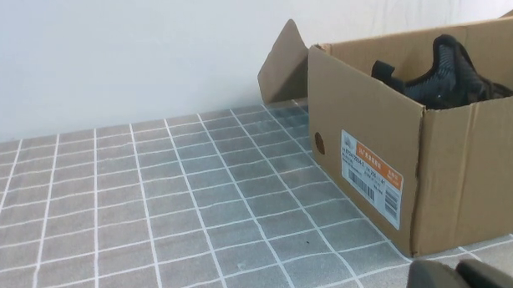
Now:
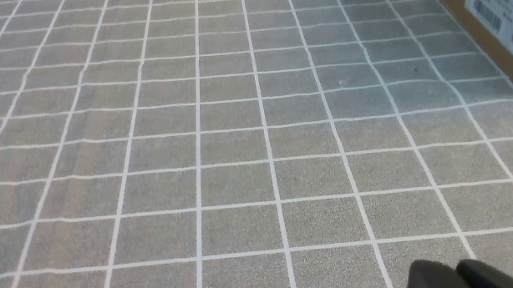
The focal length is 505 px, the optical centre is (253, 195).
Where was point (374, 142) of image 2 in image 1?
out of view
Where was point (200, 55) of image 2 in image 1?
[100, 251]
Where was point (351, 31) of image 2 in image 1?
[245, 207]
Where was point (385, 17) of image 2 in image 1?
[275, 190]
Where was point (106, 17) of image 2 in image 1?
[2, 219]
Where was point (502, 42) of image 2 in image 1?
[379, 210]
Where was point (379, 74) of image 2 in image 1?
[275, 252]
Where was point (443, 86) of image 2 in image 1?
[334, 258]
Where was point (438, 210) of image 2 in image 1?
out of view
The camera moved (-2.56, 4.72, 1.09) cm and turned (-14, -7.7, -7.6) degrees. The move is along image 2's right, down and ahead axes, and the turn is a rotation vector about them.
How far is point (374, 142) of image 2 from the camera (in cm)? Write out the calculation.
In image 1: out of view, so can't triangulate
Depth ≈ 34.5 cm
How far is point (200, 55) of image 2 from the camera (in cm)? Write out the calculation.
In image 1: (100, 251)
Lens distortion: small
Corrected for the turn = (100, 251) rotated by (14, 7.7, 7.6) degrees = (173, 111)
Shift in y = 111 - 55 = 56 px
Pixels from centre = 111 - 195 = -84 px
Depth = (focal length · move down - pixels from centre · move ahead) / shift = (505 · 4.72 - (-84) · 1.09) / 56 = (2383.6 - (-91.56)) / 56 = 2475.16 / 56 = 44.2 cm
